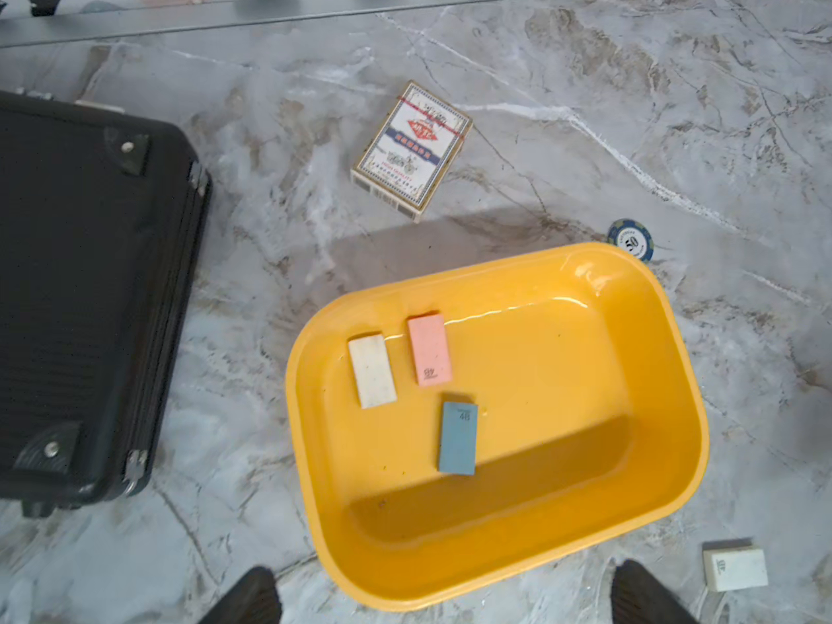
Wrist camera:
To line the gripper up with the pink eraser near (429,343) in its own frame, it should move 1.2 cm left and 5.7 cm down.
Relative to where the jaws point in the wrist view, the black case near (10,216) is 3.2 cm up.
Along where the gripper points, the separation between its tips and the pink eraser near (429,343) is 20.8 cm.
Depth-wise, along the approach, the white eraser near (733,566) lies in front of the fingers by 15.2 cm.
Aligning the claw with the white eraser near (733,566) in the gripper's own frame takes 20.6 cm right and 19.7 cm down.
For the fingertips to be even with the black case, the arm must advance 17.6 cm.
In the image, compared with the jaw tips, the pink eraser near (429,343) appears higher.
